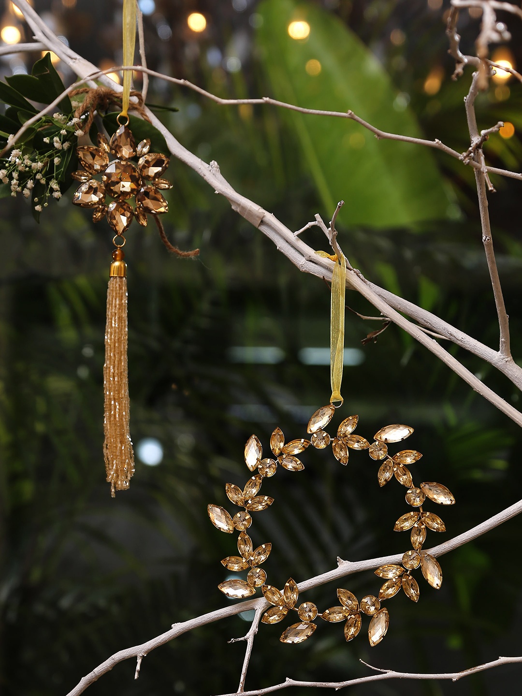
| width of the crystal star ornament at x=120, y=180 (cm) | 4 |
